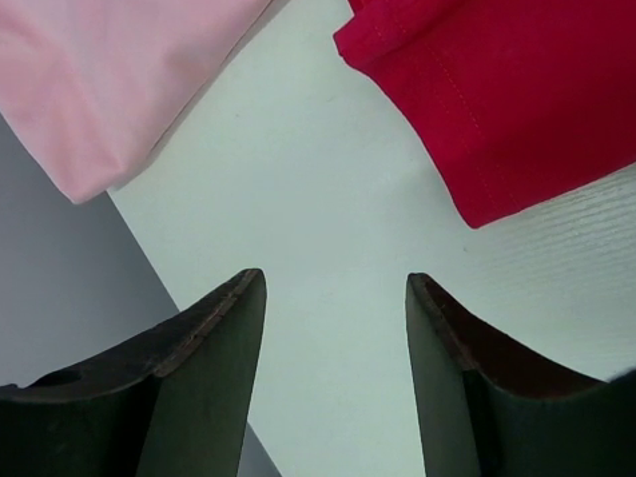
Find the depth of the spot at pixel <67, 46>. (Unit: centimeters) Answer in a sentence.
Looking through the camera, the spot at pixel <67, 46> is about 28.0 cm away.
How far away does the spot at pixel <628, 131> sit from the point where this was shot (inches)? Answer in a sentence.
From where the picture was taken, the spot at pixel <628, 131> is about 6.1 in away.
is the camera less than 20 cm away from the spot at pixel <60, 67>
No
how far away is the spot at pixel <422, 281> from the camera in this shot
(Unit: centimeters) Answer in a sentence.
From the viewpoint of this photo, the spot at pixel <422, 281> is 13.1 cm away.
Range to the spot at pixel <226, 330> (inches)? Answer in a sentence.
Looking through the camera, the spot at pixel <226, 330> is about 4.4 in away.
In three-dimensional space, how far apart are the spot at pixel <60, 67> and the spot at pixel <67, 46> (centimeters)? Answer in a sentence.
The straight-line distance between the spot at pixel <60, 67> and the spot at pixel <67, 46> is 1.8 cm.
